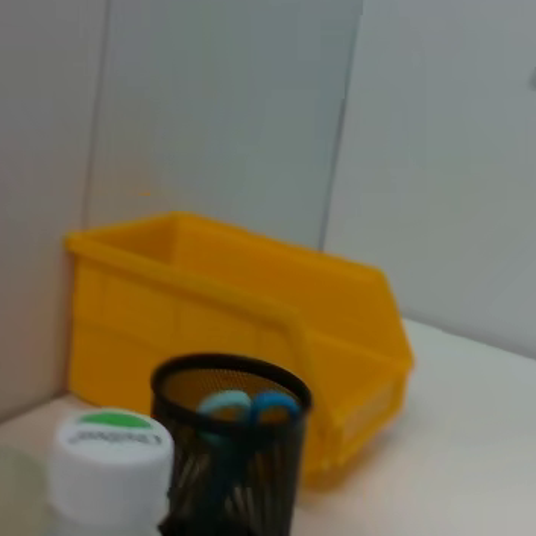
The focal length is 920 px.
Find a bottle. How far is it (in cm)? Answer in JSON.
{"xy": [111, 463], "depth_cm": 22.8}
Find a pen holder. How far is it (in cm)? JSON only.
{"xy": [233, 410], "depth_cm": 44.0}
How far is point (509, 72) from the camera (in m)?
0.89
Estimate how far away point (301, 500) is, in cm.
57.2
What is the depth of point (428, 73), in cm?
92.8
